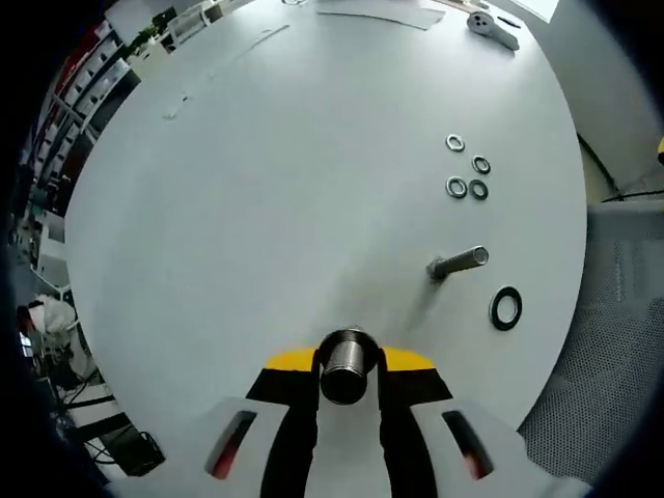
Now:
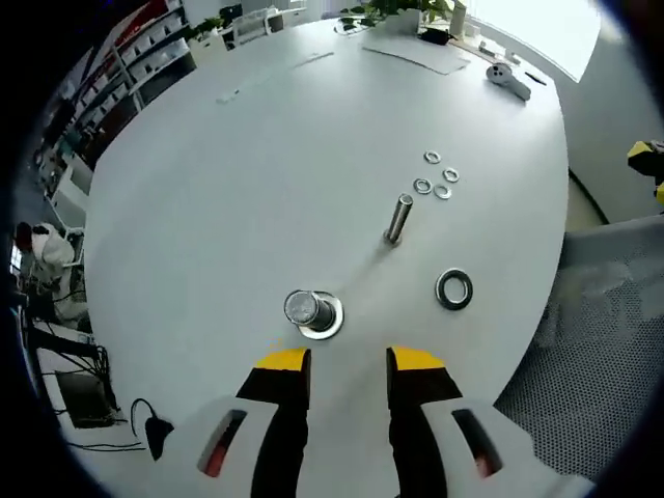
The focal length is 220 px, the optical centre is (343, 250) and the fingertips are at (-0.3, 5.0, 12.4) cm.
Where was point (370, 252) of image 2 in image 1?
[417, 295]
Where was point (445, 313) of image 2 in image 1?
[500, 335]
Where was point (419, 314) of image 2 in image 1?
[476, 341]
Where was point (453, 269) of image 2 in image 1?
[504, 287]
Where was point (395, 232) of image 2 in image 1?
[446, 272]
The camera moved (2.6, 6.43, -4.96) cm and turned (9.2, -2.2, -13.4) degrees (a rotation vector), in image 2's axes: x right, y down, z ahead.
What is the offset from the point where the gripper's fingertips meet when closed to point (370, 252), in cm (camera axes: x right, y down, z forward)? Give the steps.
Same point in image 1: (417, 295)
Lens distortion: small
Without the rotation = (417, 295) rotated by (-9.2, 2.2, 13.4) degrees = (413, 352)
Shift in y = 352 − 252 = 100 px
Pixels from centre = 352 − 250 = 102 px
Depth = (focal length × move down − pixels from centre × move ahead) ÷ shift = (220 × 6.43 − 102 × (-4.96)) ÷ 100 = (1414.6 − (-505.92)) ÷ 100 = 1920.52 ÷ 100 = 19.2 cm
Right of the camera = (x − centre x) × depth ÷ focal length = (370 − 343) × 19.2 ÷ 220 = 2.4 cm
Down from the camera = (y − centre y) × depth ÷ focal length = (252 − 250) × 19.2 ÷ 220 = 0.2 cm
From the fingertips = (right, down, depth) − fingertips = (2.4, 0.2, 19.2) − (-0.3, 5.0, 12.4) = (2.7, -4.8, 6.8) cm
Between the fingers? no
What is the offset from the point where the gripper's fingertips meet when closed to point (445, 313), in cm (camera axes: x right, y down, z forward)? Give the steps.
Same point in image 1: (500, 335)
Lens distortion: too large to triangulate
Depth by eye ≈ 17.0 cm
Right of the camera ≈ 8.9 cm
Down from the camera ≈ 5.5 cm
From the fingertips = (right, down, depth) − fingertips = (8.9, 5.5, 17.0) − (-0.3, 5.0, 12.4) = (9.2, 0.5, 4.6) cm
Between the fingers? no
